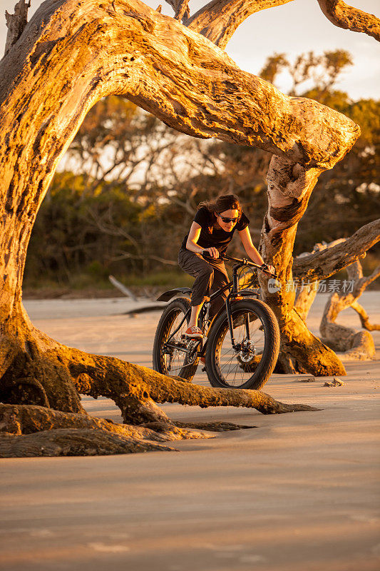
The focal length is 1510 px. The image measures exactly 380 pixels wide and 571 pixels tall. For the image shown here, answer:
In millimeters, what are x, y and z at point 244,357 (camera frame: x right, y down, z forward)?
(446, 582, 12242)

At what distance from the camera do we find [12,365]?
348 inches

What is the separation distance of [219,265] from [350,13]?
12.1 feet

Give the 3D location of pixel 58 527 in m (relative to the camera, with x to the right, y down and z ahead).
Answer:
(-0.42, 0.78, 4.84)

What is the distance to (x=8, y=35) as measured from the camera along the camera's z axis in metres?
9.12

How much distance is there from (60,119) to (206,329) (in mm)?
4511

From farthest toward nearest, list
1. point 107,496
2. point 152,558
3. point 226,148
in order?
point 226,148 → point 107,496 → point 152,558

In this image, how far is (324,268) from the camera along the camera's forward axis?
16.6m

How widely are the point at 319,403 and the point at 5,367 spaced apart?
3145 mm

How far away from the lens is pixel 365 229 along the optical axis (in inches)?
652

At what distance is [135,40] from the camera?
31.4 feet

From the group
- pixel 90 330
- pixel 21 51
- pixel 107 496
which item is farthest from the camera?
pixel 90 330

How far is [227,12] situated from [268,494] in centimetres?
873

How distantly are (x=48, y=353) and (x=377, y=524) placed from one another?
15.4ft

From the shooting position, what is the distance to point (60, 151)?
902cm

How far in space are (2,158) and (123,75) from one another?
59.1 inches

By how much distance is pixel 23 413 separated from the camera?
8023 mm

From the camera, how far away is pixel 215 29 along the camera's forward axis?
44.3 feet

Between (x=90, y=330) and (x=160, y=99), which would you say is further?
(x=90, y=330)

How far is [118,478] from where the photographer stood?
621cm

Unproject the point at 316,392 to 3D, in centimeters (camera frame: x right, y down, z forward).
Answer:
(106, 90, 1266)

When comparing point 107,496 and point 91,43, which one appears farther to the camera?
point 91,43
